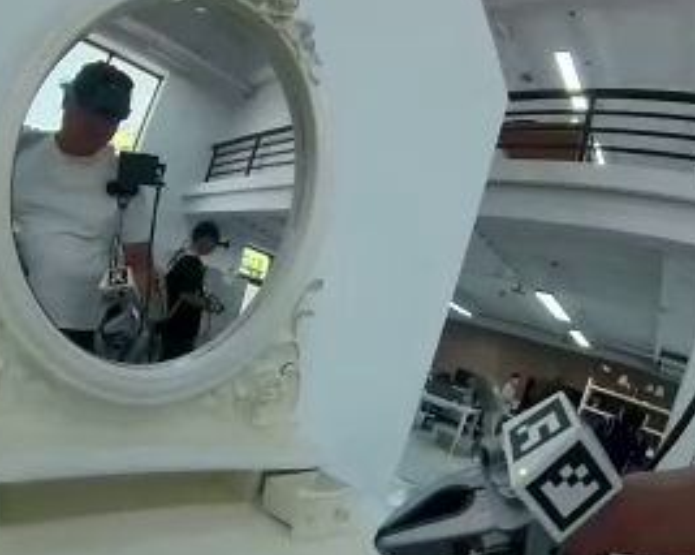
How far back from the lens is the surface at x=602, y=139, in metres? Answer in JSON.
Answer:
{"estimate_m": 3.378}
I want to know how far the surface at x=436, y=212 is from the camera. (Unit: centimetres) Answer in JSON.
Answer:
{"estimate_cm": 114.1}
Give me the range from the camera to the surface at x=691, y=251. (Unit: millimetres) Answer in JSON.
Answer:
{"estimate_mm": 2314}
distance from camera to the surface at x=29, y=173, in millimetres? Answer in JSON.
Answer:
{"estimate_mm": 444}
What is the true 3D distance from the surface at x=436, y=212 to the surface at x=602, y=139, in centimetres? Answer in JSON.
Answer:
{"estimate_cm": 326.2}
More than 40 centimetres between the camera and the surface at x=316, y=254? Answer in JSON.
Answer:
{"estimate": true}
